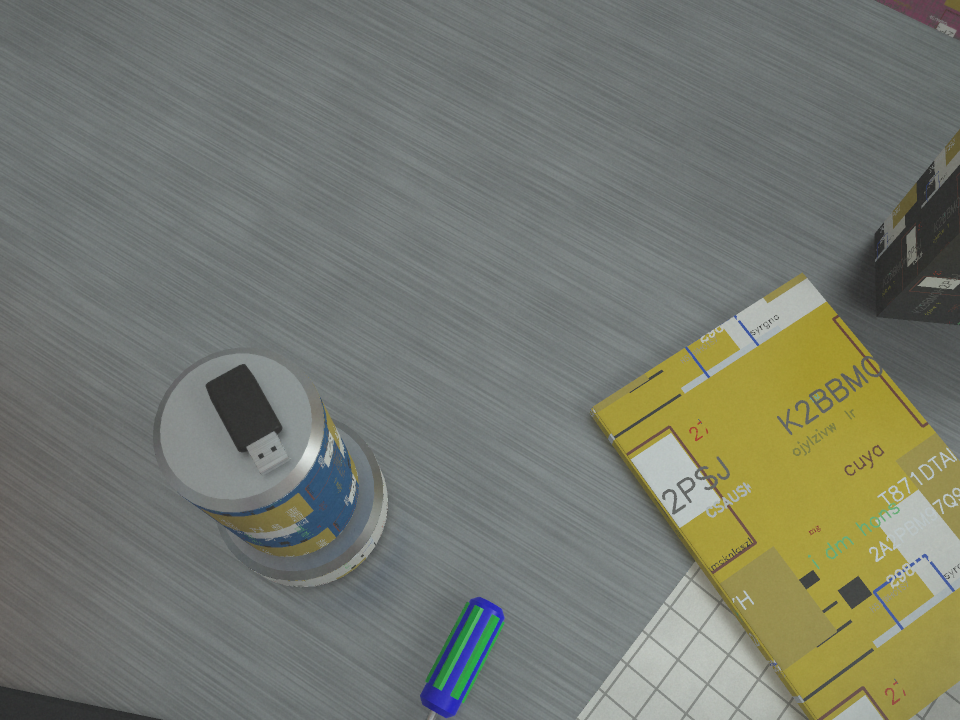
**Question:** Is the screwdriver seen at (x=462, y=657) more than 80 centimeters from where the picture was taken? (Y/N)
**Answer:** N

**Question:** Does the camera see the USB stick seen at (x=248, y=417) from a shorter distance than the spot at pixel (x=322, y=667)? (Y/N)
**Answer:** Y

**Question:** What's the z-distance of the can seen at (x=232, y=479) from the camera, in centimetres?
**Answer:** Approx. 37.4 centimeters

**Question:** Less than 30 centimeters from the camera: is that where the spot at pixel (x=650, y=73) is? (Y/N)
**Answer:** N

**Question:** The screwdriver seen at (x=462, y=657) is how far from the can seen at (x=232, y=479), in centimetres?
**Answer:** Approx. 17.0 centimeters

